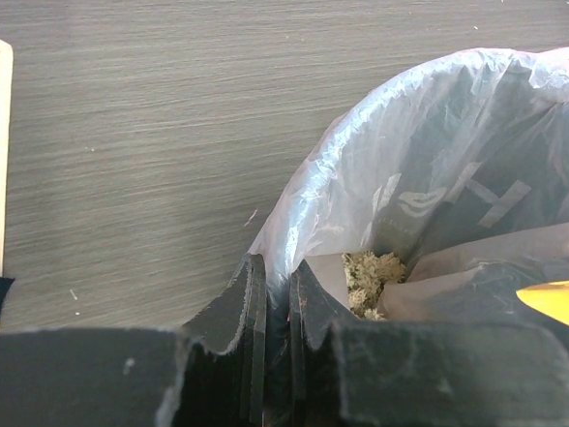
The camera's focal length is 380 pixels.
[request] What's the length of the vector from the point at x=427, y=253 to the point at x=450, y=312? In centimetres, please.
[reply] 5.4 cm
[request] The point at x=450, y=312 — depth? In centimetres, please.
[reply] 28.4 cm
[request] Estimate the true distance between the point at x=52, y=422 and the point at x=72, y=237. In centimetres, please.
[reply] 37.8 cm
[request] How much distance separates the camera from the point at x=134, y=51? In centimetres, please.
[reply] 42.3 cm
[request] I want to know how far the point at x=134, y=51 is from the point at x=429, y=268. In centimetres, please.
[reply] 38.2 cm
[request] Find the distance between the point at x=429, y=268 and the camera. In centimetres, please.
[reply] 31.4 cm
